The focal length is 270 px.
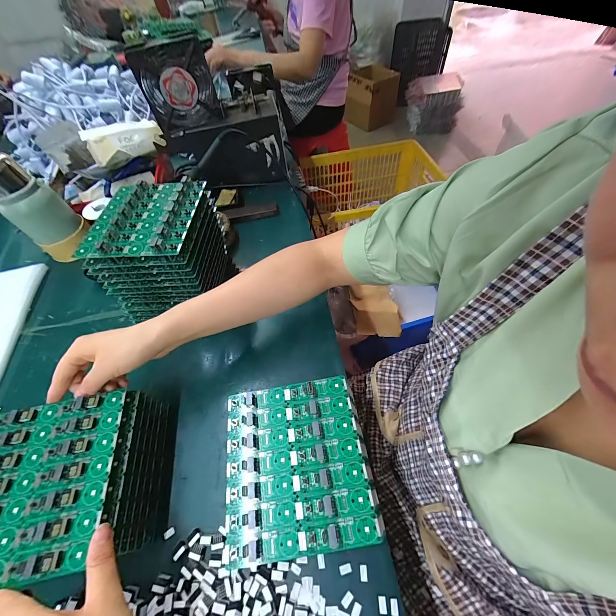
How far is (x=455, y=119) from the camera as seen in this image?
200.5 cm

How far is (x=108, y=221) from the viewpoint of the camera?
1.176ft

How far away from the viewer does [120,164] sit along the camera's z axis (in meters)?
0.548

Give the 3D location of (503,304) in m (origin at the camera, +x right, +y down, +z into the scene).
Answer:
(0.154, -0.003, 0.214)

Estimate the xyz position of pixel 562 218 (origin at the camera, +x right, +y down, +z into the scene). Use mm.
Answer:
(164, -57, 175)

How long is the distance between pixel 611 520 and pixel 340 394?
0.668ft

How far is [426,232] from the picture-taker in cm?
24.6

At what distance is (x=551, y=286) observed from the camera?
0.180 meters

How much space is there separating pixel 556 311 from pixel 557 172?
0.295 feet

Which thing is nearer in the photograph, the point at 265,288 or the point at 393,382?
the point at 265,288

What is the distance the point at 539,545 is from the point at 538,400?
0.085m

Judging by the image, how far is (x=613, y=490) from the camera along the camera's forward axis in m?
0.152

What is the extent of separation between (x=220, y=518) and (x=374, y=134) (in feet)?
8.751

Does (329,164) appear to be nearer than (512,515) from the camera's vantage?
No

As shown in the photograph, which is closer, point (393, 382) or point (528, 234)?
point (528, 234)

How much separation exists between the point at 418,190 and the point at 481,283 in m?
0.111

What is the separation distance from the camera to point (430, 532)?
14.21 inches

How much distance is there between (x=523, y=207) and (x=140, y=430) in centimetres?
41.2

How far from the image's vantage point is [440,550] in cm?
34.6

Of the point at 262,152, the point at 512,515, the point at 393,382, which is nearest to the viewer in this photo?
the point at 512,515

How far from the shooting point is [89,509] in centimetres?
24.1

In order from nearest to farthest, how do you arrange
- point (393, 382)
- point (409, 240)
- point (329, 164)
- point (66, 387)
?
point (409, 240)
point (66, 387)
point (393, 382)
point (329, 164)

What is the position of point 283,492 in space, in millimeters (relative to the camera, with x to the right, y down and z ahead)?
(-23, 176, 260)
